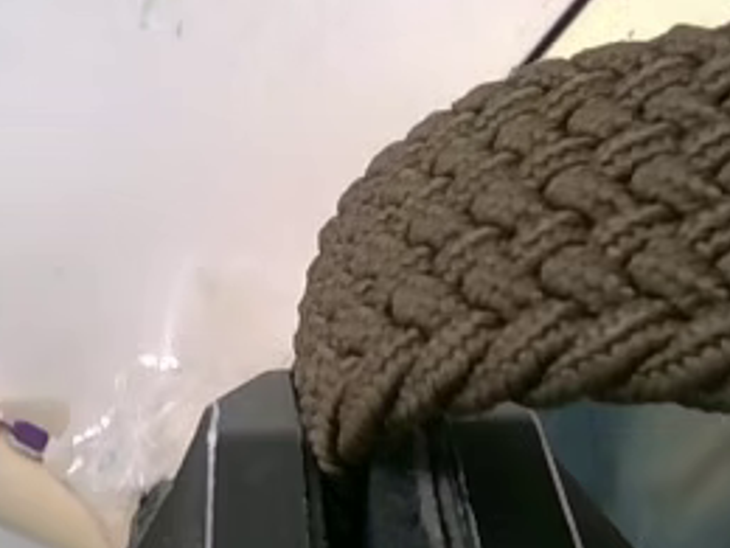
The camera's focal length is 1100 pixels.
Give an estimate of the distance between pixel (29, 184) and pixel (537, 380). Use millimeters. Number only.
717
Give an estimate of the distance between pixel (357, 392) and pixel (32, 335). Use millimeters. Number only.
773
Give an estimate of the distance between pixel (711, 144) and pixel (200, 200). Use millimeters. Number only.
685
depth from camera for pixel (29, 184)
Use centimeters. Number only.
74.0
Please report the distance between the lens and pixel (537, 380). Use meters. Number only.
0.068
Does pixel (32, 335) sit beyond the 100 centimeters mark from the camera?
No
